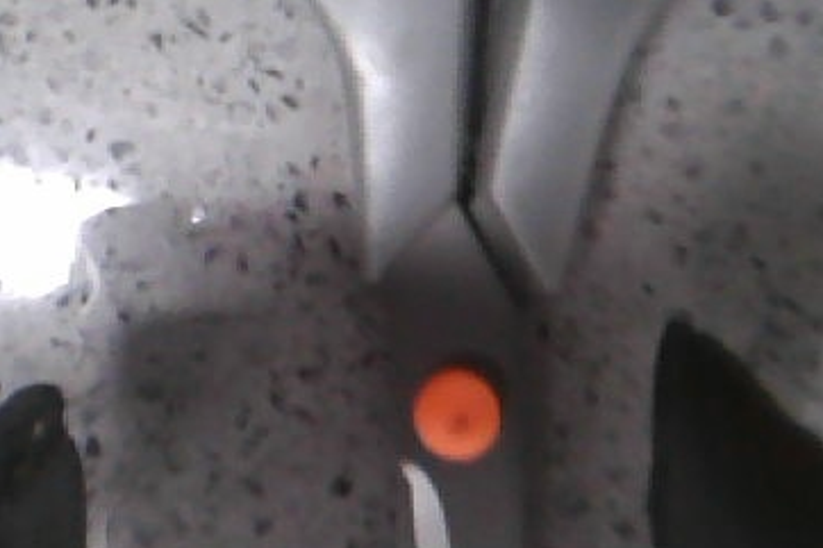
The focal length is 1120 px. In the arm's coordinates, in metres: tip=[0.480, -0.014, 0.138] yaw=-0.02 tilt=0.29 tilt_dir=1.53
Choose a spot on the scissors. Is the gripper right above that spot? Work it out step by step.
Scissors: at (478, 146)
Going straight down, the gripper lands at: (378, 413)
Offset right in the picture ≈ 0.012 m
Offset up in the picture ≈ 0.031 m
Picture right, in the arm's axes = (cos(yaw), sin(yaw)) = (cos(-0.02), sin(-0.02)) = (1.000, -0.020)
Picture up, in the arm's axes = (-sin(yaw), cos(yaw)) = (0.020, 1.000)
Move = offset right * picture right + offset up * picture up = 0.012 * (1.000, -0.020) + 0.031 * (0.020, 1.000) = (0.013, 0.031) m
New position = tip + move = (0.480, -0.014) + (0.013, 0.031) = (0.493, 0.017) m
Distance to move = sqrt(0.013^2 + 0.031^2) = 0.034 m
Lined up (within 0.02 m)? 0.034 >= 0.02, so no
